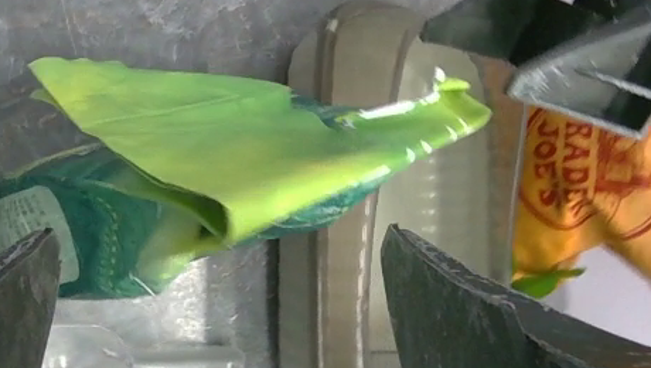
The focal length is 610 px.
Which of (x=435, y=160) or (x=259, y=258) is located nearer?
(x=259, y=258)

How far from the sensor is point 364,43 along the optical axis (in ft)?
1.498

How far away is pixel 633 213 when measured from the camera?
25.15 inches

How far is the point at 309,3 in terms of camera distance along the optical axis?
54.5 cm

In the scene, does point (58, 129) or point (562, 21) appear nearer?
point (58, 129)

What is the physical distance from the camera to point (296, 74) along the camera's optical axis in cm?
49.0

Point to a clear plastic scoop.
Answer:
(101, 364)

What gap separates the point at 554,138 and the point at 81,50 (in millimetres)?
480

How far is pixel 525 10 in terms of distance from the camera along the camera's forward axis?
418mm

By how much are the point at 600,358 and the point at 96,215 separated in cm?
19.5

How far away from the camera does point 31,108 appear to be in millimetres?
348

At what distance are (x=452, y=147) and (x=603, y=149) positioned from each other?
13.9cm

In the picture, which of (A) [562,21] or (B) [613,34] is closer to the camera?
(B) [613,34]

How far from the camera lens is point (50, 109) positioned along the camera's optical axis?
35.7 cm

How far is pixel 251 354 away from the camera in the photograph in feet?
1.566

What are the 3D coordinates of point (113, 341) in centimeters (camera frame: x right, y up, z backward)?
(-13.8, -10.3, -38.6)

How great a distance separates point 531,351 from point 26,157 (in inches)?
13.15

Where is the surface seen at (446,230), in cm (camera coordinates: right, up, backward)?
(11.7, -4.5, -63.9)
